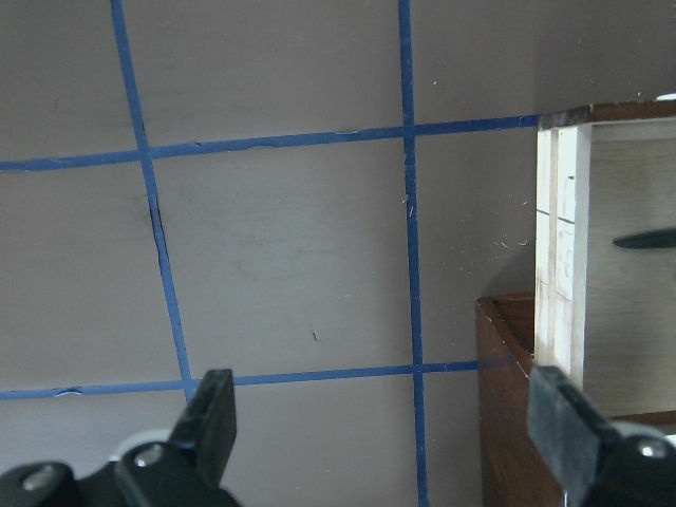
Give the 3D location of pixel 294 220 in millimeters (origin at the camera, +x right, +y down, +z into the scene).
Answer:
(-49, -29, 459)

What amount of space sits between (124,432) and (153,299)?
16.0 cm

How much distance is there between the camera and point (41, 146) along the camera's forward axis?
0.441 meters

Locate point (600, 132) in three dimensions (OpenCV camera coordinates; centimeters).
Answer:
(14.5, -6.8, 28.1)

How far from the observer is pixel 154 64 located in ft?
1.382

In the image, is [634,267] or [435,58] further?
[435,58]

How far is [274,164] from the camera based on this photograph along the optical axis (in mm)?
444

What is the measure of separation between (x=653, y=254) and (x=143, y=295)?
1.429 ft

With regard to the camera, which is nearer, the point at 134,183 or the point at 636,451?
the point at 636,451

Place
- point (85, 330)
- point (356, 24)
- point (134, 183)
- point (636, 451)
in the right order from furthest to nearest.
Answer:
point (85, 330), point (134, 183), point (356, 24), point (636, 451)

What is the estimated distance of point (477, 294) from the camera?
478mm

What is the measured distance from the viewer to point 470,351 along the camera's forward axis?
0.495m

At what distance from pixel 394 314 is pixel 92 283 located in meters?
0.295

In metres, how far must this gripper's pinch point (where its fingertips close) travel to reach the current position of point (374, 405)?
0.374

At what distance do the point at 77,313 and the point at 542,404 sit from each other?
477mm

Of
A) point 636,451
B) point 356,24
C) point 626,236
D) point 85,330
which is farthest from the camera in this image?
point 85,330

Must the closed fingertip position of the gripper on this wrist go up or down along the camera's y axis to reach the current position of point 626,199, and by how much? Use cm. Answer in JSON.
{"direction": "up", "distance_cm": 7.4}

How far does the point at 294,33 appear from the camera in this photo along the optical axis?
16.28 inches

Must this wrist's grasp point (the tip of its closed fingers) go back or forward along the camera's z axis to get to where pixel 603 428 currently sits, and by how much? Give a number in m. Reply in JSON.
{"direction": "back", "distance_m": 0.052}

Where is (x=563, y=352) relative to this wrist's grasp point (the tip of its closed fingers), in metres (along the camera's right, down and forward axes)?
(0.128, 0.026, 0.158)

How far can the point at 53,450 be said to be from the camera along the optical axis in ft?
1.747

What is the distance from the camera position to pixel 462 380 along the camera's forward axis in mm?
504

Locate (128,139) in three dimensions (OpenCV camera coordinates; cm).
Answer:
(-19.4, -10.0, 43.9)

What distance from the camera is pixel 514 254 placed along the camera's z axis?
46.6cm

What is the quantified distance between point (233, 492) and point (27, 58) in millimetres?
474

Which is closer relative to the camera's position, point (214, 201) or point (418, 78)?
point (418, 78)

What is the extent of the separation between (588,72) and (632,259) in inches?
6.99
